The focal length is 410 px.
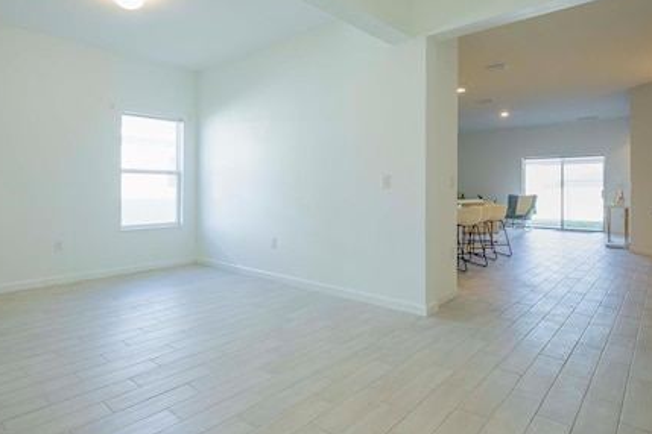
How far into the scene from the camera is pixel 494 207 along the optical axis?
6485 millimetres

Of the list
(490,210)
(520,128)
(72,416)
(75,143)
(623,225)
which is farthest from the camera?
(520,128)

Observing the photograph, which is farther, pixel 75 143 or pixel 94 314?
pixel 75 143

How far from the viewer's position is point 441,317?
3.49 m

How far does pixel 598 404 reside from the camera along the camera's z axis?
2175 millimetres

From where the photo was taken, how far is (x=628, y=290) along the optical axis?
14.7 feet

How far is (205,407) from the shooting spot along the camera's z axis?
2027 mm

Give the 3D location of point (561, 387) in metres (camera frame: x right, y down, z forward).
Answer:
(1.24, 0.90, 2.34)

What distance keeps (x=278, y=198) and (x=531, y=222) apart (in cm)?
933

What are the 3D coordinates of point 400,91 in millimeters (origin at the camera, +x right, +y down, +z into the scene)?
(645, -1120, 3588)

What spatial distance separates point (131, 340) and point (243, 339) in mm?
799

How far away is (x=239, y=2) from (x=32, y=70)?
2.49 meters

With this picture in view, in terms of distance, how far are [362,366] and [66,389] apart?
5.45 feet

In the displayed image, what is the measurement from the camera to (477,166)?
1179 cm

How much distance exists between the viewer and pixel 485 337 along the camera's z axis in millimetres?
3047

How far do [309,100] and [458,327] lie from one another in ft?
8.63

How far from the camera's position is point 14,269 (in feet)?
13.3

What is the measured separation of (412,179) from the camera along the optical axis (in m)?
3.55

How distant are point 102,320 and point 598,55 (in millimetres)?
6134

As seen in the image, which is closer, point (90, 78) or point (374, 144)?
point (374, 144)

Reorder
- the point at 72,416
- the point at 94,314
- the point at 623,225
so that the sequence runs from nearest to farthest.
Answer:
the point at 72,416
the point at 94,314
the point at 623,225

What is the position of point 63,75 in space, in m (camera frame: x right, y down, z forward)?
(-3.00, -1.62, 4.29)

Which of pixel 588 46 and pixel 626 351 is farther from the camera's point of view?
pixel 588 46
